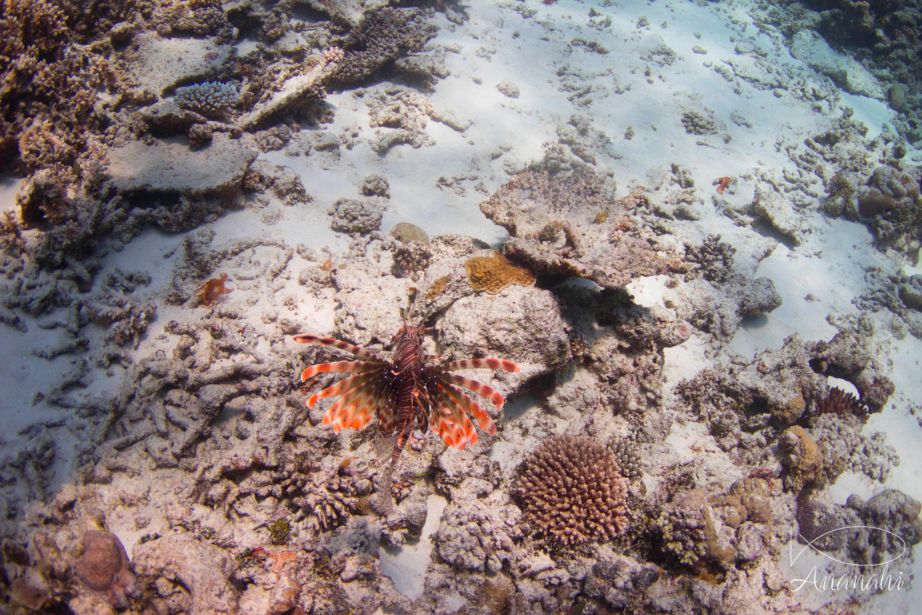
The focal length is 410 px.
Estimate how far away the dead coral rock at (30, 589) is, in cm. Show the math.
Opposite edges: (30, 568), (30, 608)
Real size: about 24.4 cm
Size in pixels = 608 - 568 = 40 px
Depth = focal length * real size / size in pixels = 410 * 24.4 / 40 = 250.1 cm
